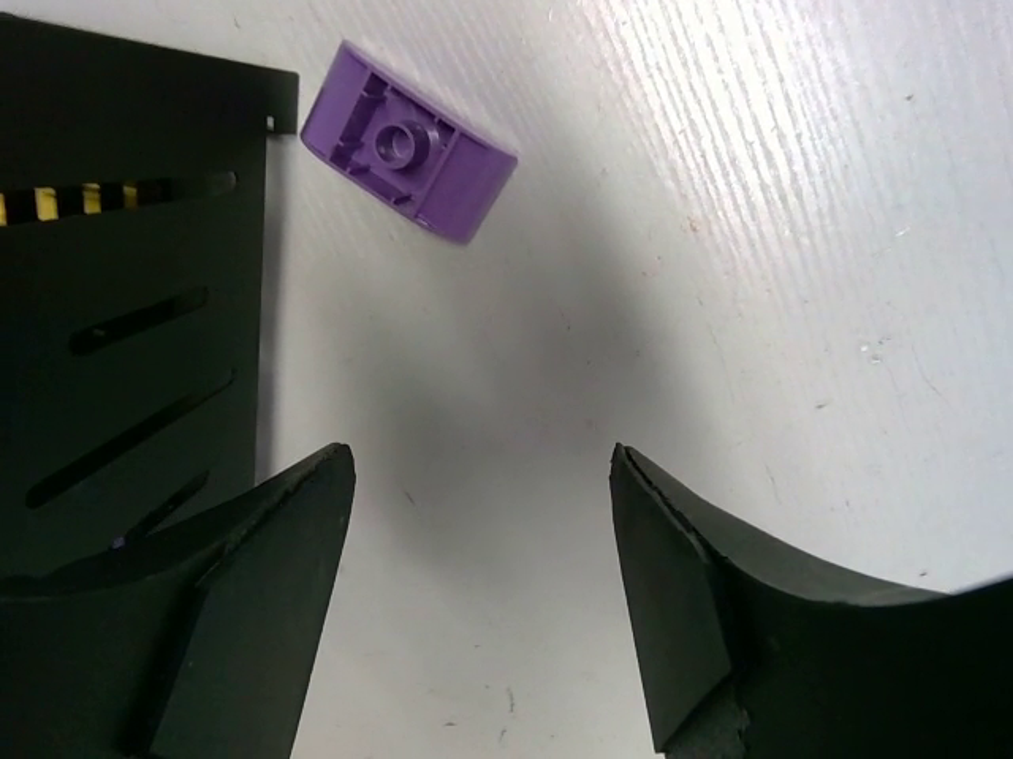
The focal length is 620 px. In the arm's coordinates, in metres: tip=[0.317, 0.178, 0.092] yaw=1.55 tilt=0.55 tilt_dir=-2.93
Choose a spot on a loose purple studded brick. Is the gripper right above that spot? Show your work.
Loose purple studded brick: pixel (410, 144)
Spot straight below the gripper: (520, 358)
Error right in the image ~ -0.032 m
Error up in the image ~ 0.072 m
Image right, in the arm's axes = (cos(yaw), sin(yaw)) = (cos(1.55), sin(1.55)) = (0.021, 1.000)
Image up, in the arm's axes = (-sin(yaw), cos(yaw)) = (-1.000, 0.021)
Move = error right * image right + error up * image up = -0.032 * (0.021, 1.000) + 0.072 * (-1.000, 0.021) = (-0.073, -0.030) m
Goal = tip + move = (0.317, 0.178) + (-0.073, -0.030) = (0.244, 0.148) m
Length of the move = sqrt((-0.073)**2 + (-0.030)**2) = 0.079 m
Lined up (within 0.02 m)? 0.079 >= 0.02, so no
